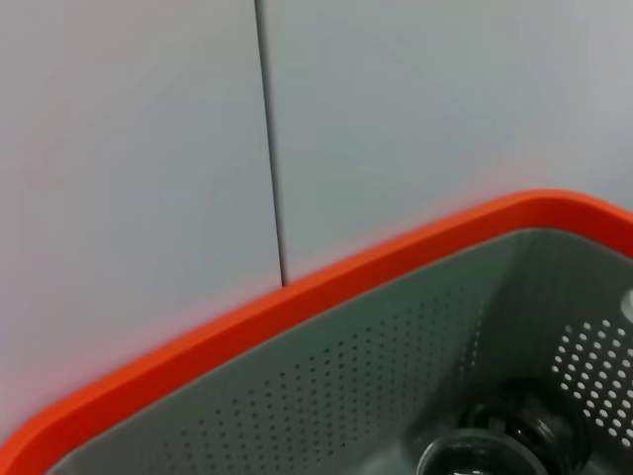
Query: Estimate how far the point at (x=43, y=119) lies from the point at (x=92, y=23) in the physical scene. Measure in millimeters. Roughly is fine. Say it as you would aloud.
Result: Thirty-eight millimetres
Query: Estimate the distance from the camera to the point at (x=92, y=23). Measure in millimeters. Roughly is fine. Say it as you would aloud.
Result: Two hundred seven millimetres
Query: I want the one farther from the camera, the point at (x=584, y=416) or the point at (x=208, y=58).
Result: The point at (x=584, y=416)
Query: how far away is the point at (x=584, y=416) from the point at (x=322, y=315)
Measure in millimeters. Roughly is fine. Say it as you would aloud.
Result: Two hundred twenty-six millimetres
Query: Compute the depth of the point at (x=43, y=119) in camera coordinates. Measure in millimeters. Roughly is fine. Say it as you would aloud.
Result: Two hundred fourteen millimetres
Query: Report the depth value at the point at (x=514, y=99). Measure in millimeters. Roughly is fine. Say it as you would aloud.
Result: Three hundred forty-two millimetres
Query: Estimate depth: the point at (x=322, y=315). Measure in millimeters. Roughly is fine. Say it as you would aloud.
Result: Three hundred thirty-two millimetres
